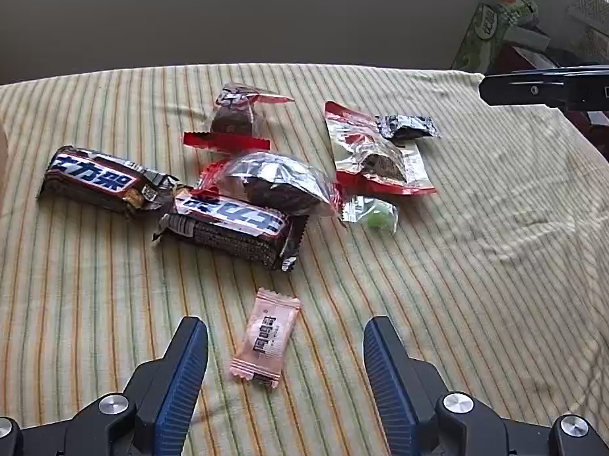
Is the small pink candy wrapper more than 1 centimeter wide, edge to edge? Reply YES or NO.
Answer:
YES.
